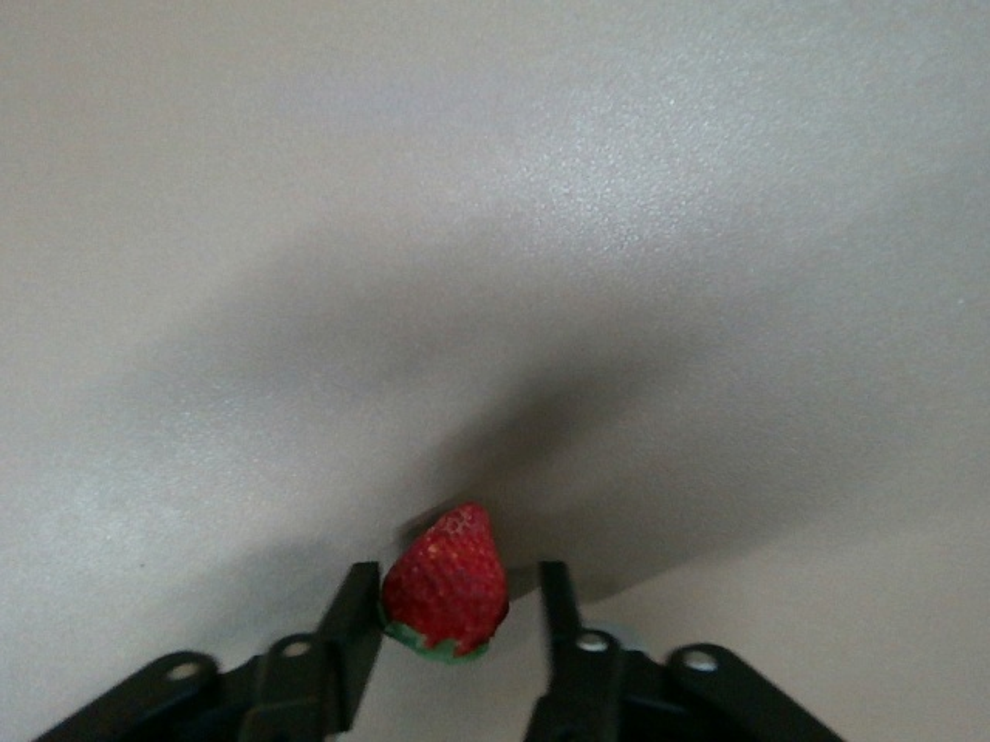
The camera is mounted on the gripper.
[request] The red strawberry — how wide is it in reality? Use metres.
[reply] 0.029 m
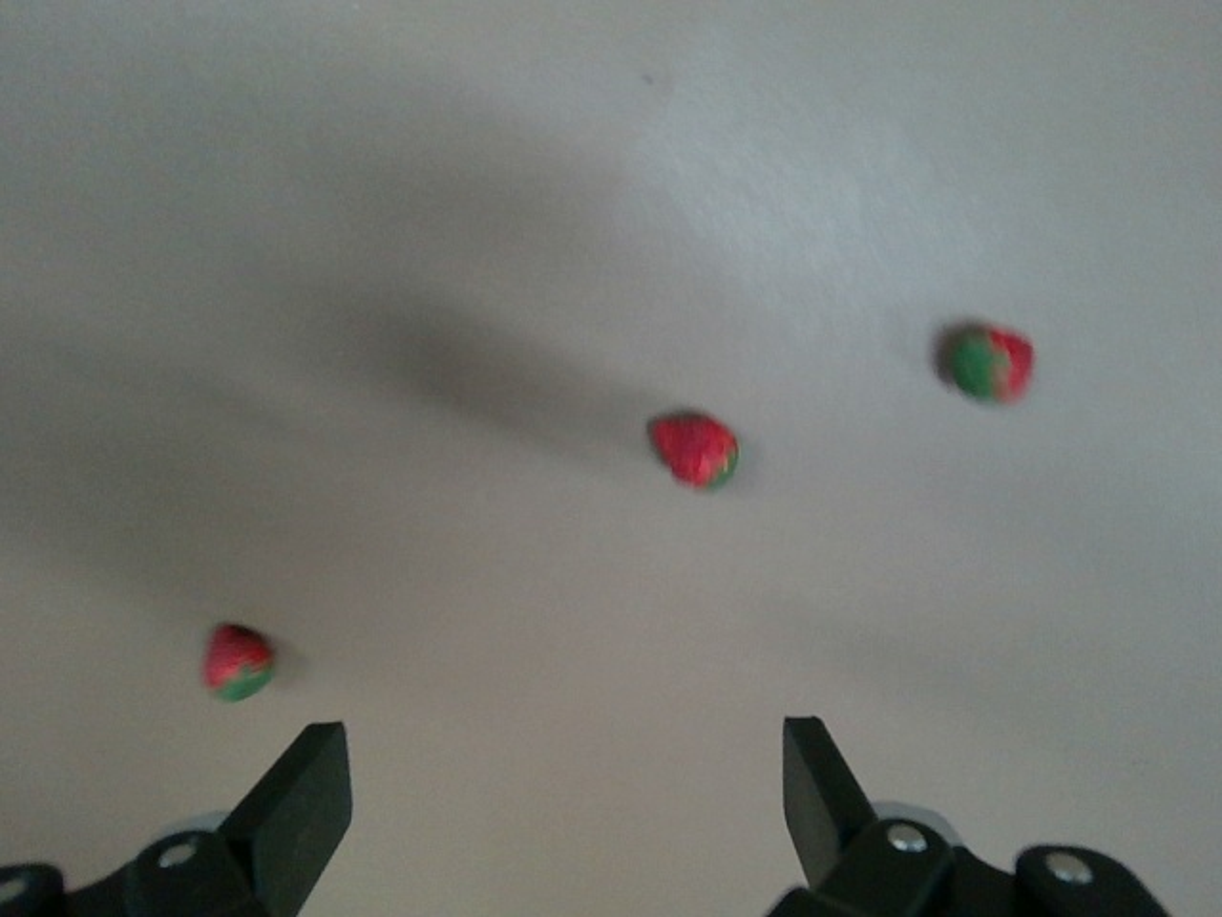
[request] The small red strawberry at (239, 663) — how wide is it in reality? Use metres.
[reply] 0.031 m
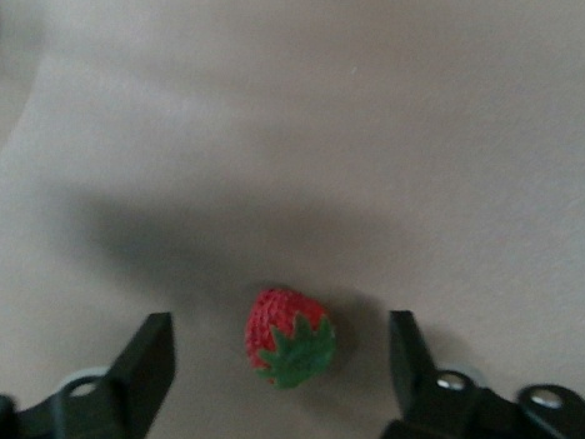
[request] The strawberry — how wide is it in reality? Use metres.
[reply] 0.032 m
